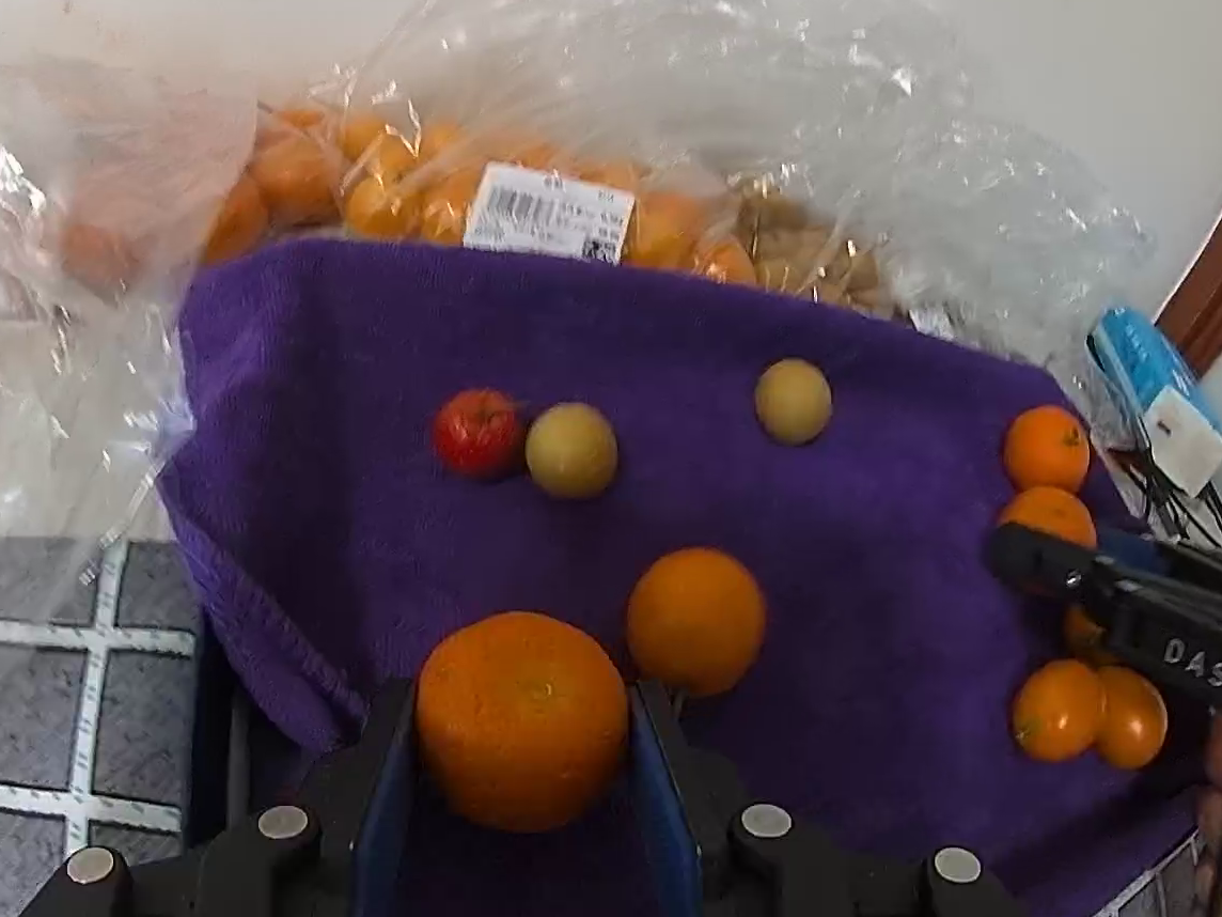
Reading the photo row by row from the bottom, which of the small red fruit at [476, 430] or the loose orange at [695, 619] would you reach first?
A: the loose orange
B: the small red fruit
A: the loose orange
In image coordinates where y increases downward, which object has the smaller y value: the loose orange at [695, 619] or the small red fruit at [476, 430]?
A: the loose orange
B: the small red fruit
B: the small red fruit
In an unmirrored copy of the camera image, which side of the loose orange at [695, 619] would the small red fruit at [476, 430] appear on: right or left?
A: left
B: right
A: left
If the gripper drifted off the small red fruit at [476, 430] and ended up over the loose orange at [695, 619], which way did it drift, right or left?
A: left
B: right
B: right
